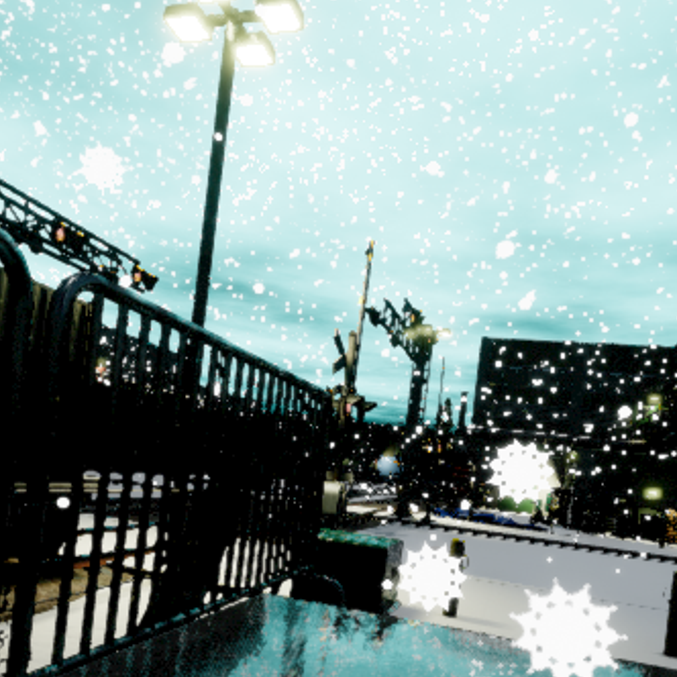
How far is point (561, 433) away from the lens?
56.4 metres

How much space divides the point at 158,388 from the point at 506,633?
875 cm

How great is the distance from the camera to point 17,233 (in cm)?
2060

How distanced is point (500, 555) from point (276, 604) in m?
20.4

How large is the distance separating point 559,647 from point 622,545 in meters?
32.6

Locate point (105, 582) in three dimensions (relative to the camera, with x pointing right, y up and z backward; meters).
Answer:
(-3.65, -3.82, -9.46)

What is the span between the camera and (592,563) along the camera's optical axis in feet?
72.8

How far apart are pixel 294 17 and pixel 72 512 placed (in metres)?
12.6

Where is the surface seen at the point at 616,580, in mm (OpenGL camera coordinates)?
(8116, -7147, -18447)

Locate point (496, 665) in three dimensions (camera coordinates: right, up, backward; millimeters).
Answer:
(572, -1186, -2199)

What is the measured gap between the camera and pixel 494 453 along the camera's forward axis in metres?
57.5

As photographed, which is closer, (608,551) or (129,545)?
(129,545)

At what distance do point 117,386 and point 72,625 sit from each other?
705 centimetres

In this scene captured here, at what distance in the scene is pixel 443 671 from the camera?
205 centimetres

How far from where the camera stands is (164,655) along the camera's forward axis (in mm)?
1854

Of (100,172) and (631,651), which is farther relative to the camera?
(631,651)

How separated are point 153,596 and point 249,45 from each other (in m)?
13.2

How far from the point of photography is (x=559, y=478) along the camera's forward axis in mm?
55563

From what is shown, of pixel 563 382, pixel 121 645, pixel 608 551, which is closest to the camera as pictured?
pixel 121 645

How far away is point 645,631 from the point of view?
33.4 ft

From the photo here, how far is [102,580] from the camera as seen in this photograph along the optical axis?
31.3ft

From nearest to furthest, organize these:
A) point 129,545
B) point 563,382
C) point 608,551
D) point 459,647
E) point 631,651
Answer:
point 459,647
point 631,651
point 129,545
point 608,551
point 563,382
